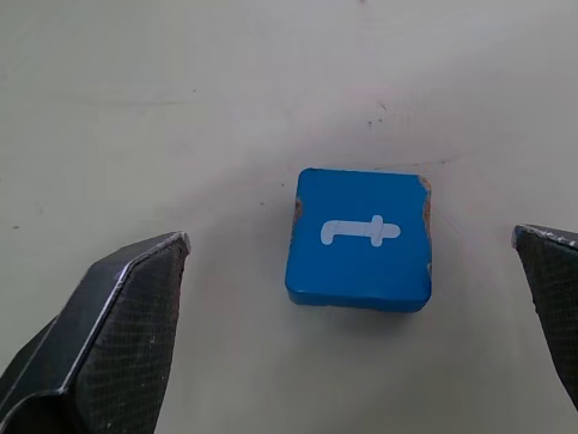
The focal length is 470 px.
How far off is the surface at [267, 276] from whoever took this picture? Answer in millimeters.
109 millimeters

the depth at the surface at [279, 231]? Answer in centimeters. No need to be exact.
11 centimeters

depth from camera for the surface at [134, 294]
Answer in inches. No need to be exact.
3 inches

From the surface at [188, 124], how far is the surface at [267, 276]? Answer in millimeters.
47 millimeters

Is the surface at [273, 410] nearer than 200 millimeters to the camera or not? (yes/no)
yes

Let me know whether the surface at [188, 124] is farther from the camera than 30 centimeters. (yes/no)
no

